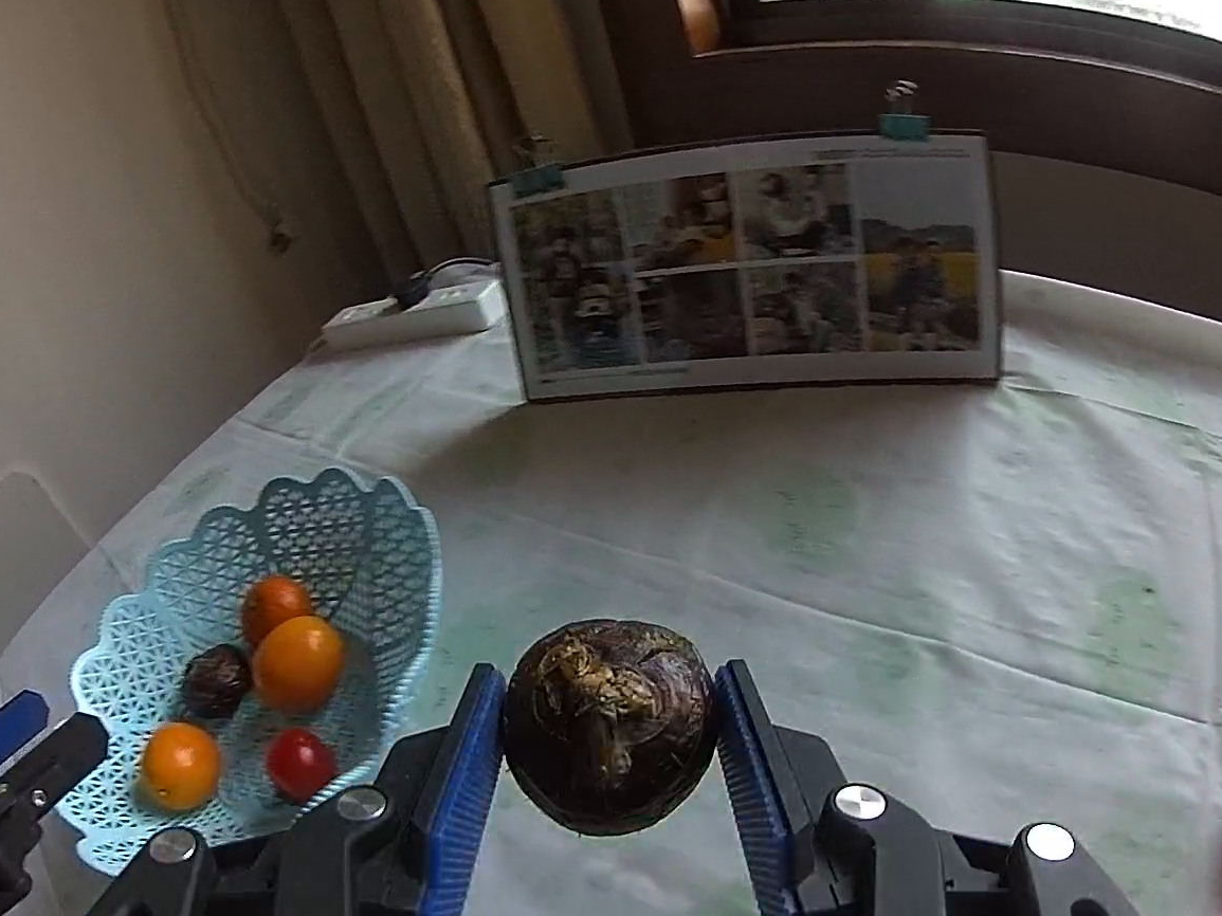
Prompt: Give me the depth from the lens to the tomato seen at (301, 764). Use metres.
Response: about 0.217 m

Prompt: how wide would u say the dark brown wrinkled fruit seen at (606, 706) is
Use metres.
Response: about 0.034 m

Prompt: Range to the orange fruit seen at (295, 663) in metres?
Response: about 0.245 m

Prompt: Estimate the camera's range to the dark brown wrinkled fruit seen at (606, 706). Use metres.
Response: about 0.097 m

